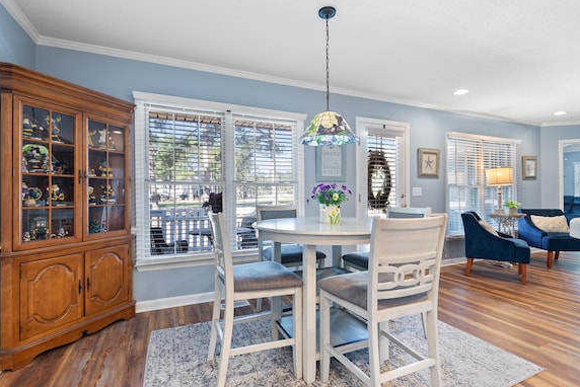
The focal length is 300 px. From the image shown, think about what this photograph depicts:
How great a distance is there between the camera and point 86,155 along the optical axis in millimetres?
2384

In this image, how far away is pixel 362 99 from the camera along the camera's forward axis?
4126 mm

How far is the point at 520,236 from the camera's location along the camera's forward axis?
5.01m

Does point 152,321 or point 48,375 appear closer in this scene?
point 48,375

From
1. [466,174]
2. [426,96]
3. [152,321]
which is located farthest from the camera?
[466,174]

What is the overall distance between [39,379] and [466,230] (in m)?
4.61

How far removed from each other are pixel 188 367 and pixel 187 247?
1364 mm

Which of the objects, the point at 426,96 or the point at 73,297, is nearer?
the point at 73,297

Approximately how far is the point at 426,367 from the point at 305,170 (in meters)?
2.52

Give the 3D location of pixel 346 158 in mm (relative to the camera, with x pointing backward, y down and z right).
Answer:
(-3947, -450, 728)

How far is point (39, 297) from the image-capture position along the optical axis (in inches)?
80.4

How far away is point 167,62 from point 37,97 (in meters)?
1.27

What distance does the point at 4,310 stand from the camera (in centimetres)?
188

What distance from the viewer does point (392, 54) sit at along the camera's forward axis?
2951mm

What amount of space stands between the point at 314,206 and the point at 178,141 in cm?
171

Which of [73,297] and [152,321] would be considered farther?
[152,321]

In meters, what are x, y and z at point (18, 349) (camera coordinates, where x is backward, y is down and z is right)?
(-1.92, 0.99, -1.73)

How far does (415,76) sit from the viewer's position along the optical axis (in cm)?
351

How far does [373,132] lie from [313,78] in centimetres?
119

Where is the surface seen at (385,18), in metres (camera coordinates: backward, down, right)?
(-2.33, -1.33, 0.73)

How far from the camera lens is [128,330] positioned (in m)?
2.47

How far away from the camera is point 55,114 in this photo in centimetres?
222

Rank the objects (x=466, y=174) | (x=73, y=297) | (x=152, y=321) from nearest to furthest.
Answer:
(x=73, y=297) < (x=152, y=321) < (x=466, y=174)
